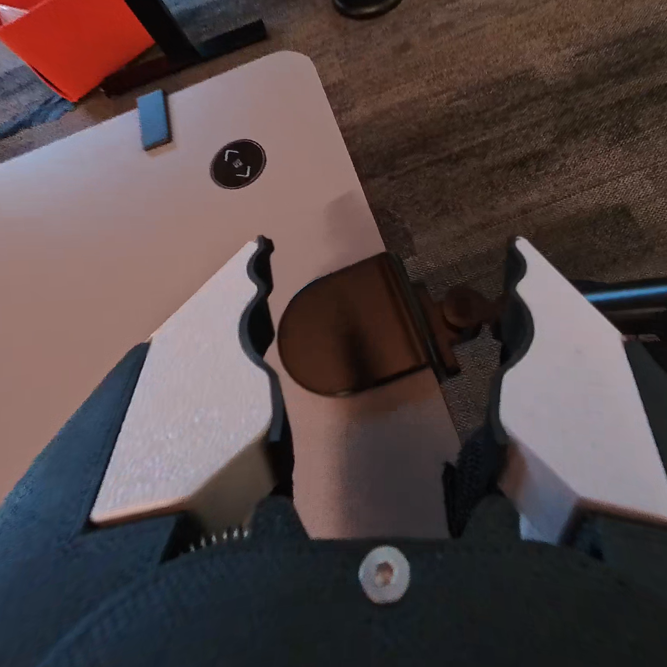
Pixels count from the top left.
depth of pixel column 545, row 471
[centimeters]
Answer:
~6.3 centimetres
Report the point-to-point distance between pixel column 396, row 479 and pixel column 405, row 31. [centimeters]
Answer:
~140.6 centimetres
Which of the two, pixel column 321, row 103 or pixel column 325, row 74, is further from the camera?
Answer:
Pixel column 325, row 74
From this vantage point, how far off is pixel column 405, row 31? [centimeters]
Answer:
~116.4 centimetres
Please report the distance between the lens and pixel column 396, row 479. [centimeters]
Answer:
~18.7 centimetres
From where this photo was taken, how far away is pixel column 574, row 365? [centimeters]
Answer:
~7.8 centimetres
